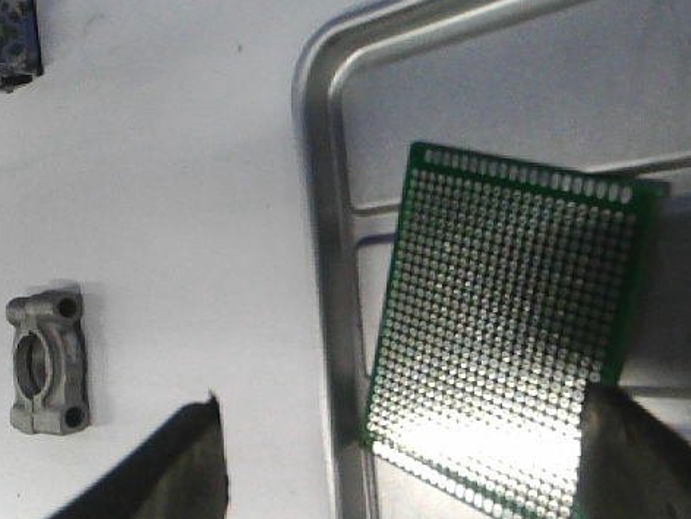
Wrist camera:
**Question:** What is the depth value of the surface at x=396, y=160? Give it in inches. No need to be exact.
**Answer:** 7 in

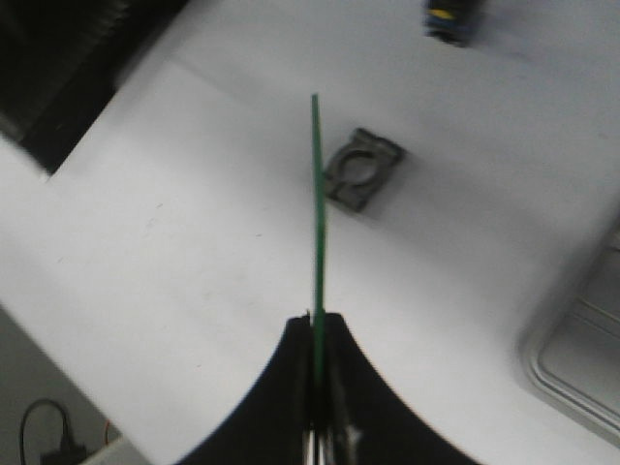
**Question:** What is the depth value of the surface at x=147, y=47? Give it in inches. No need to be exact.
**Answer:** 17 in

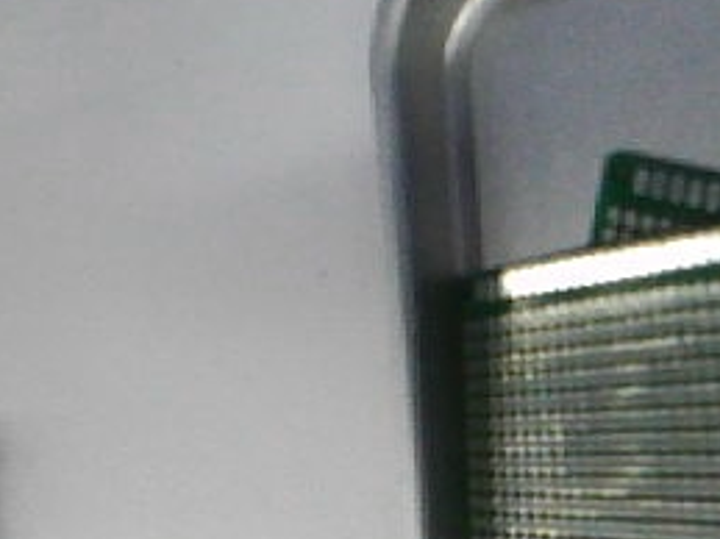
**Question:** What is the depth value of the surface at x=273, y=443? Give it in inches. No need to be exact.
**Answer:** 8 in

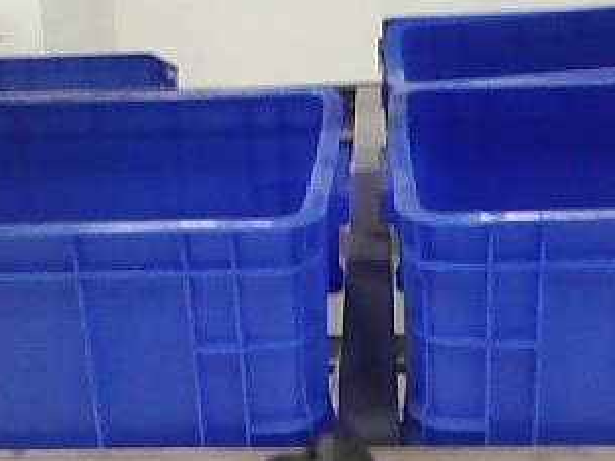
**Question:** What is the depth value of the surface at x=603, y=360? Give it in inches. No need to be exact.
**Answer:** 23 in

